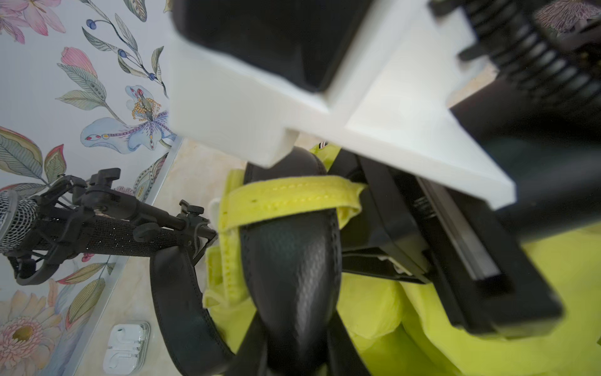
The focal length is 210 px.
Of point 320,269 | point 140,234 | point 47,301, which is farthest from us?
point 47,301

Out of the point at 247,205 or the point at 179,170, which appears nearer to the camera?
the point at 247,205

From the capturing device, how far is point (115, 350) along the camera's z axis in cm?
30.7

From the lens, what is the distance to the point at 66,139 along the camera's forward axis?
0.306 metres

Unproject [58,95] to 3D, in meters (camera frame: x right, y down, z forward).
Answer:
(-0.334, -0.115, 0.294)

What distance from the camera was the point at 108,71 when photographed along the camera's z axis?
34.6cm

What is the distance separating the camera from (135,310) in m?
0.336

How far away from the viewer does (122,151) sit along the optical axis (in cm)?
38.1

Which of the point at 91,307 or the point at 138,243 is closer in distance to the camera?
the point at 138,243

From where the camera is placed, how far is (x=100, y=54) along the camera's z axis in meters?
0.333

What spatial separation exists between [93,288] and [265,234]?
48.0 centimetres

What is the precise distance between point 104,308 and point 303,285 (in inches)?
18.34

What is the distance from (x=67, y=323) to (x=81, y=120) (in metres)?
0.302

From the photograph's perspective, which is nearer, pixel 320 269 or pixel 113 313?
pixel 320 269

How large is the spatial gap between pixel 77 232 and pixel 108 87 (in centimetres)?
26.8

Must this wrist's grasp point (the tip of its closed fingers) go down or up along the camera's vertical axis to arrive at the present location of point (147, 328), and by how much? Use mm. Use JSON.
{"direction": "down", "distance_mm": 156}

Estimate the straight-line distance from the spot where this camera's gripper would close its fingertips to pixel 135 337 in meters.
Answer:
0.358

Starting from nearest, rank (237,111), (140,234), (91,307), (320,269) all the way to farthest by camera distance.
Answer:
(237,111) < (320,269) < (140,234) < (91,307)

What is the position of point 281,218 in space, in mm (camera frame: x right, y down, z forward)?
(-5, 10, 66)

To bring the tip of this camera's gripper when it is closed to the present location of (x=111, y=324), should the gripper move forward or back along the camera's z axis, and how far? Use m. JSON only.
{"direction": "forward", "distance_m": 0.241}

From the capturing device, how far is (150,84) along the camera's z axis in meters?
0.414

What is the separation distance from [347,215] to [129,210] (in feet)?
0.693

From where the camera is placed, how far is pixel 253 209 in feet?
0.218

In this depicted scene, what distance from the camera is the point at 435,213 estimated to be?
7.5 centimetres

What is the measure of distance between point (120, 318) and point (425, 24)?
0.487 metres

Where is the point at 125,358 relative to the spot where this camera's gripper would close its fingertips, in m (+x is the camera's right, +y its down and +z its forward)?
(-0.246, 0.184, 0.206)

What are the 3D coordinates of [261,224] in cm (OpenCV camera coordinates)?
(-1.1, 1.2, 6.7)
